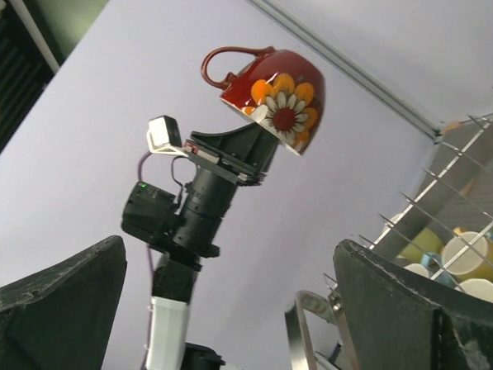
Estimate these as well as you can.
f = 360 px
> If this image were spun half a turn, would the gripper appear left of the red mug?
no
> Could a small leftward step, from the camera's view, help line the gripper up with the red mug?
no
